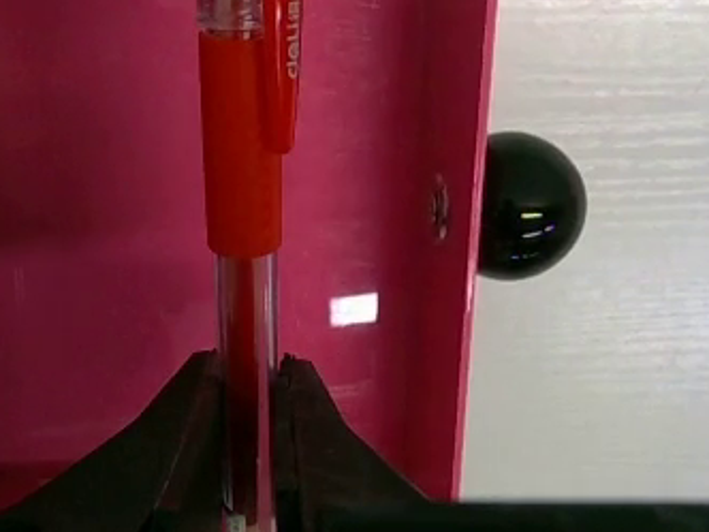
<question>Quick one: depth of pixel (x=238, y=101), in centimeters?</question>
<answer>~10cm</answer>
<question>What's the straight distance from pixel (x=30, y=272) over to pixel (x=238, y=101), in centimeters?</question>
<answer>~10cm</answer>
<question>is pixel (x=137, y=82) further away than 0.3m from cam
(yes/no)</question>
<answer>no</answer>
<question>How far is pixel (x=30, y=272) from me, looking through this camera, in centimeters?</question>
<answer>~18cm</answer>
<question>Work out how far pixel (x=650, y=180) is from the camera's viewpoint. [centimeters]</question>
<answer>~26cm</answer>
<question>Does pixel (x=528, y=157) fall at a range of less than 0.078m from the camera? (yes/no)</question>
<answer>no</answer>
